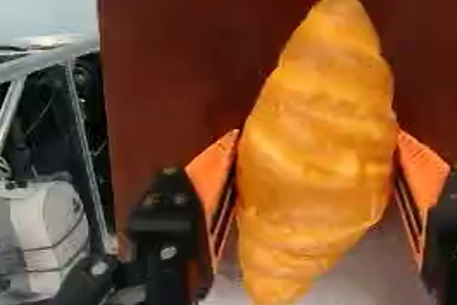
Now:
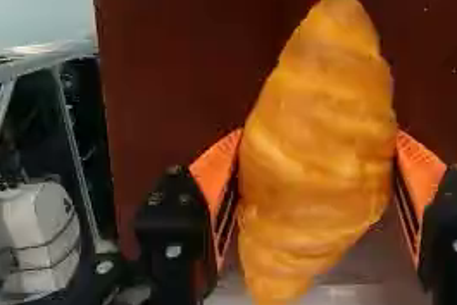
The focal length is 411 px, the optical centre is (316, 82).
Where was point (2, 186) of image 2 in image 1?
[10, 185]
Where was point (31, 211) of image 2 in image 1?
[40, 210]
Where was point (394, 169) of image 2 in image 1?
moved
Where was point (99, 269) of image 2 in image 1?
on the gripper
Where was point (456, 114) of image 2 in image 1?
out of view
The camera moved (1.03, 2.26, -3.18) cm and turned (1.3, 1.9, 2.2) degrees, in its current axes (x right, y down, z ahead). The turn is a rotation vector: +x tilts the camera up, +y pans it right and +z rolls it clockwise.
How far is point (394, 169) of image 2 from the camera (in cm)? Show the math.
In image 1: it moved, so can't triangulate
Depth by eye ≈ 17.8 cm
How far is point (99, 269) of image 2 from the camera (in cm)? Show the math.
In image 1: it moves with the camera, so can't triangulate
Depth by eye ≈ 11.8 cm
